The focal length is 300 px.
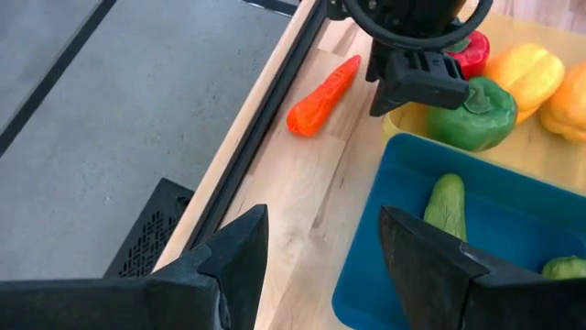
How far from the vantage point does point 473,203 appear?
1.113ft

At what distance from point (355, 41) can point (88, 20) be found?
1802 millimetres

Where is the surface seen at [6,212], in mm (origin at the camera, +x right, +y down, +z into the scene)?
(-1233, 188, 1253)

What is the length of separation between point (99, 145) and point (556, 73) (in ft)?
5.108

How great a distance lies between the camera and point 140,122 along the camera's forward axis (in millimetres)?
1367

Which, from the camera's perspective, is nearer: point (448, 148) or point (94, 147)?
point (448, 148)

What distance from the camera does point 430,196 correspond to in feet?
1.037

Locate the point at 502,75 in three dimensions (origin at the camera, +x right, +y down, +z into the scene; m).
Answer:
(0.222, -0.099, 0.316)

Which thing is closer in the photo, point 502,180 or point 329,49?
point 502,180

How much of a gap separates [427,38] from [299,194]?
0.205m

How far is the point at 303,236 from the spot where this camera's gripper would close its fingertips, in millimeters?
231

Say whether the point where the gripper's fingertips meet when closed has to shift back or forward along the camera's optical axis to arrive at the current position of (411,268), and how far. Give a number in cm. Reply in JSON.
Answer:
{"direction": "back", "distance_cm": 2.9}

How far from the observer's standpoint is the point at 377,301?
310 millimetres

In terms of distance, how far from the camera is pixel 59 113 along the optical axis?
140.6cm

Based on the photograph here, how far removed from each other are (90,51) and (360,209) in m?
1.770

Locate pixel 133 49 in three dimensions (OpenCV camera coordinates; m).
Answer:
(-0.838, -0.608, 1.515)

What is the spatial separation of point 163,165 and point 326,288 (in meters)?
1.153

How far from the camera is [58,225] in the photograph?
4.008 feet

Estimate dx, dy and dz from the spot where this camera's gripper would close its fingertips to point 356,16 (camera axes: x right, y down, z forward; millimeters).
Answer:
(34, -129, 104)

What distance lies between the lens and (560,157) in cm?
35.2

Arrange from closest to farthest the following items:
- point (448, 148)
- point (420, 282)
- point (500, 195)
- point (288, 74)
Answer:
point (420, 282) → point (448, 148) → point (500, 195) → point (288, 74)

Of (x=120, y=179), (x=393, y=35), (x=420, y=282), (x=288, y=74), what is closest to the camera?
(x=420, y=282)

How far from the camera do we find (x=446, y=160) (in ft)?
1.016

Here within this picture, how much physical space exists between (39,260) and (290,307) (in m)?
1.361

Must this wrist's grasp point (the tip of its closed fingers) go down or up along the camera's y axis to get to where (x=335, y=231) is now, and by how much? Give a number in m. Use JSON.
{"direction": "down", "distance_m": 0.052}

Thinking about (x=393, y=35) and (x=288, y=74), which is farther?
(x=288, y=74)

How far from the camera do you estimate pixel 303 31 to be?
413 mm
